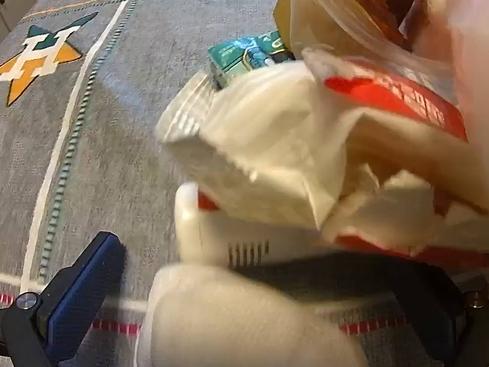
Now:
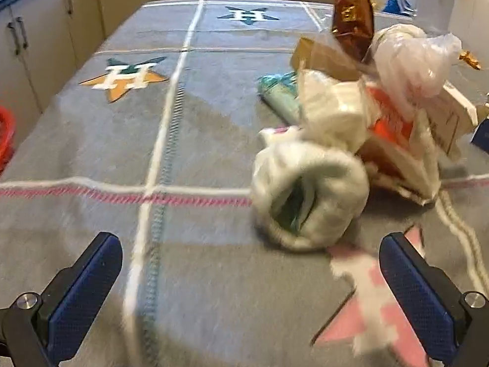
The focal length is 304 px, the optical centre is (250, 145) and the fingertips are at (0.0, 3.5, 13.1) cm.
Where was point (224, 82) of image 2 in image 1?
[164, 52]
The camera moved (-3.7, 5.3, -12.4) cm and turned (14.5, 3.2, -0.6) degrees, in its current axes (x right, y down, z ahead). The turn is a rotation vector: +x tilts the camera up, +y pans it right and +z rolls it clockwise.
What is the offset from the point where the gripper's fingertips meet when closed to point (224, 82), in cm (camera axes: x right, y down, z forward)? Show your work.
Same point in image 1: (164, 52)
Lens distortion: small
Without the rotation = (164, 52) rotated by (-14.5, -3.2, 0.6) degrees = (150, 130)
Disparity in x = 150 − 224 = -74 px
Pixels from centre = 150 − 250 = -100 px
Depth = (focal length × move right − pixels from centre × move ahead) / disparity = (304 × (-3.7) − (-100) × (-12.4)) / (-74) = (-1124.8 − 1240) / (-74) = -2364.8 / (-74) = 32.0 cm
Right of the camera ≈ -2.9 cm
Down from the camera ≈ -6.8 cm
From the fingertips = (right, down, depth) − fingertips = (-2.9, -6.8, 32.0) − (0.0, 3.5, 13.1) = (-2.9, -10.3, 18.9) cm
Between the fingers? no
